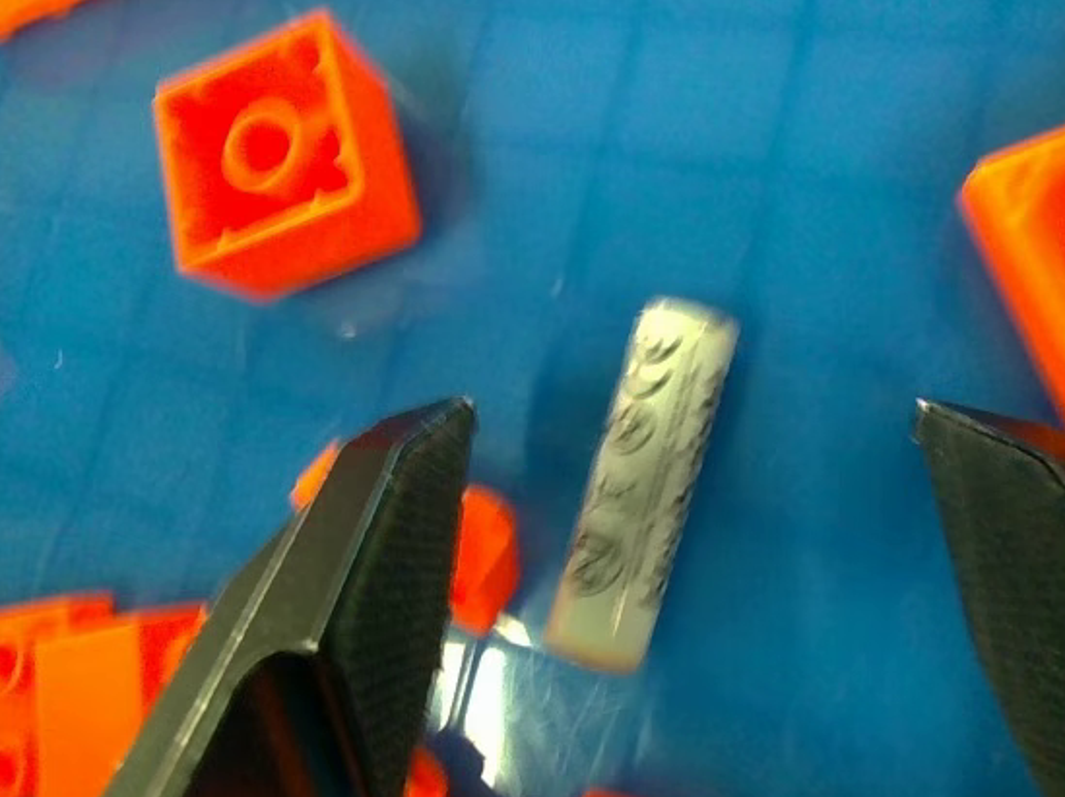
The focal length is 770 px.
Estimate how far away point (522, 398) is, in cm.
12.4
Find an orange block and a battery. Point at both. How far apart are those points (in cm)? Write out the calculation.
Orange block: pixel (290, 189), depth ≈ 12.1 cm
Battery: pixel (639, 489), depth ≈ 10.7 cm
Difference in the image plane ≈ 7.1 cm
Depth difference = 12.1 − 10.7 = 1.4 cm
Straight-line distance = √(difference in the image plane² + depth difference²) = √(7.1² + 1.4²) = 7.2 cm
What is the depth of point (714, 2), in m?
0.129
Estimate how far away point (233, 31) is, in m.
0.155
